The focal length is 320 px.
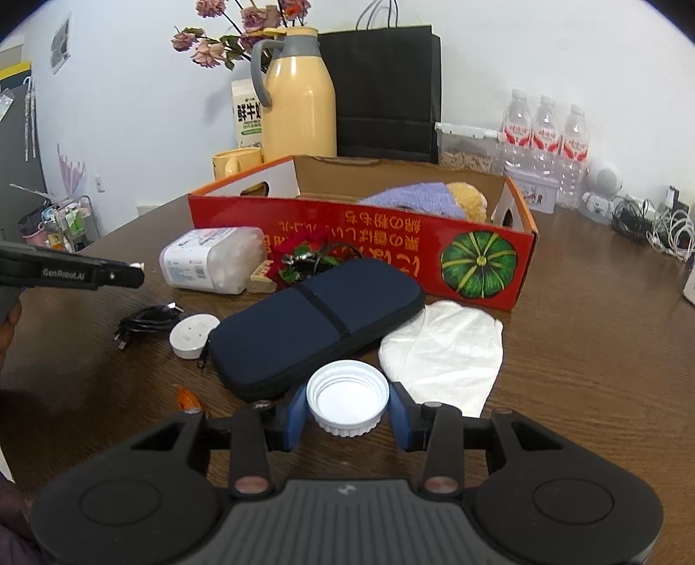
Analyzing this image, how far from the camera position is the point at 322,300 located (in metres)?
0.20

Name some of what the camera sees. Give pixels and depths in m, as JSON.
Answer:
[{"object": "white jar lid", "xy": [348, 398], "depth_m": 0.136}]

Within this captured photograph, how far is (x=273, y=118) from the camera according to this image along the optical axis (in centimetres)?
47.2

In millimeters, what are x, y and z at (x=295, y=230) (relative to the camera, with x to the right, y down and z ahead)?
(-46, -72, 271)

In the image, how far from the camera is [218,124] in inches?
31.41

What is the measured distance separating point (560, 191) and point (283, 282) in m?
0.59

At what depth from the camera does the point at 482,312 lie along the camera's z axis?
0.23 metres

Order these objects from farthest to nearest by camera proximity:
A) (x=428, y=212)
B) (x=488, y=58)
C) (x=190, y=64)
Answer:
(x=190, y=64) > (x=488, y=58) > (x=428, y=212)

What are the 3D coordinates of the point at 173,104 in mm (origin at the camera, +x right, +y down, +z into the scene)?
(-594, -712, 806)

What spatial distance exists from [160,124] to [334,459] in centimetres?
124.5

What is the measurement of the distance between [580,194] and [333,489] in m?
0.73

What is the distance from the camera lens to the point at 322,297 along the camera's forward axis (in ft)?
0.67

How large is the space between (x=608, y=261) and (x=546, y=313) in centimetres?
22.7

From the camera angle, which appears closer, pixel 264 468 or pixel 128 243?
pixel 264 468

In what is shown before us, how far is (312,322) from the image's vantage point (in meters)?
0.19

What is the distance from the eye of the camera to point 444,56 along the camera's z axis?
498 millimetres

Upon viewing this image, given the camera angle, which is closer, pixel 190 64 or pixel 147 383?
pixel 147 383

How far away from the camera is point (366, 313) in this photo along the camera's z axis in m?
0.20
